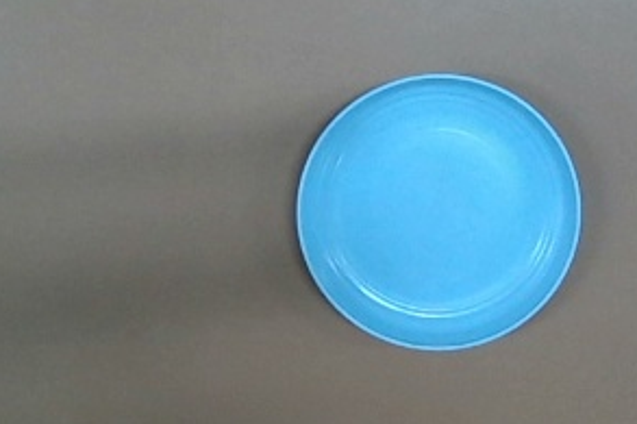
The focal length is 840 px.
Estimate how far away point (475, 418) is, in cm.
63.6
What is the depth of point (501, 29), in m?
0.583
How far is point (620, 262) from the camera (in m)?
0.614
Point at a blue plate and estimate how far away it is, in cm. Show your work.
Pixel: (440, 212)
Endpoints: (296, 213), (581, 213)
Span in the image = 581 - 296 = 285 px
Actual span ≈ 19.8 cm
Depth = focal length × actual span / span in the image = 840 × 19.8 / 285 = 58.4 cm
